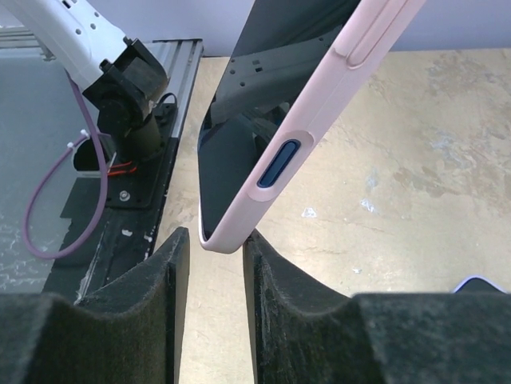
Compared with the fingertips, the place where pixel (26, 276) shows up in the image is lower.
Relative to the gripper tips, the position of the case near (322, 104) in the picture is higher.
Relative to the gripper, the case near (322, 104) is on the right.
